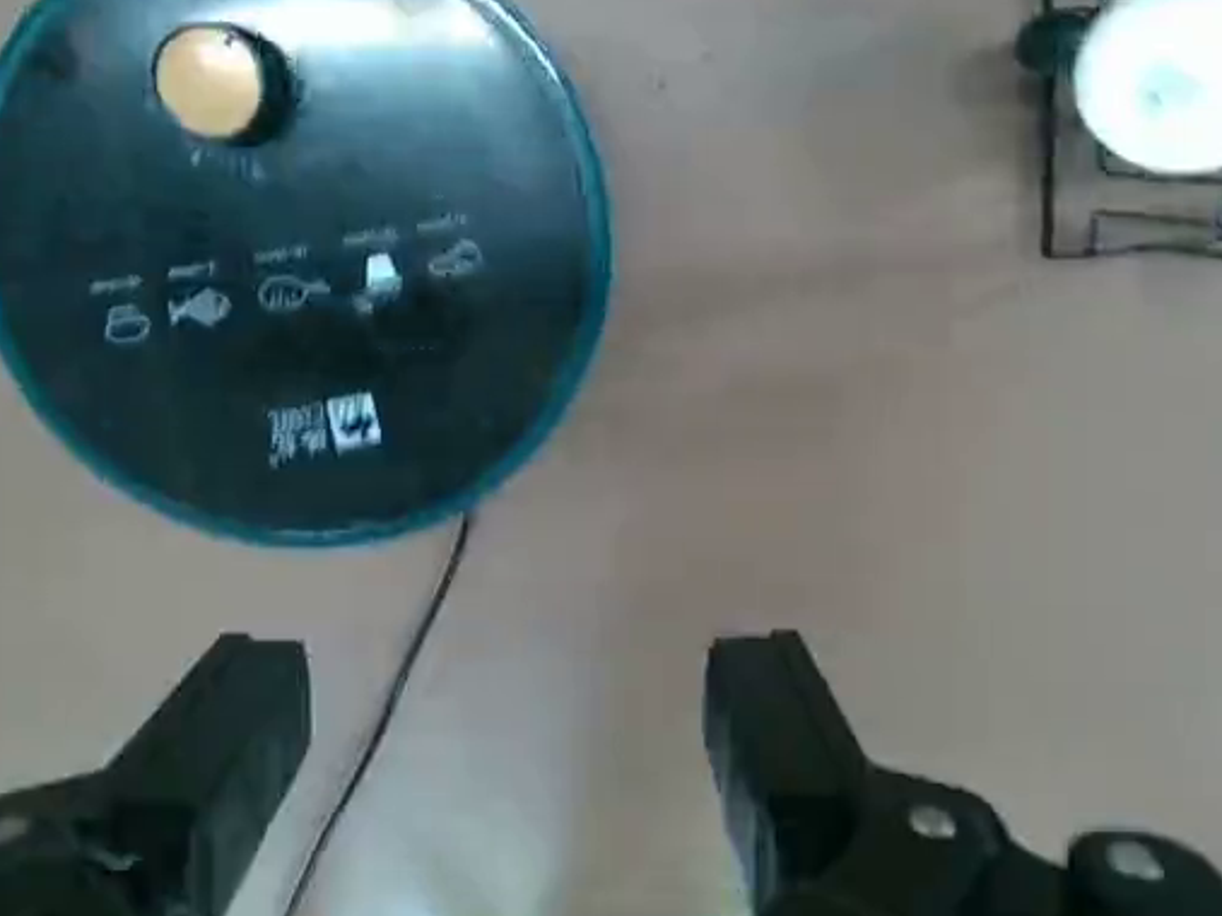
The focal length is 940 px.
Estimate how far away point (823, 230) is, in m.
0.556
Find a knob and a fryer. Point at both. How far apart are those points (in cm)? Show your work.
Knob: at (210, 83), depth ≈ 26.8 cm
Fryer: at (292, 227), depth ≈ 29.7 cm
Gap across the image ≈ 4.0 cm
Depth gap = 29.7 - 26.8 = 2.9 cm
Total distance = √(gap across the image² + depth gap²) = √(4.0² + 2.9²) = 4.9 cm
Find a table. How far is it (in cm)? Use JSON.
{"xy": [880, 398], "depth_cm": 58.0}
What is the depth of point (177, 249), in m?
0.299
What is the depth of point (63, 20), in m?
0.282
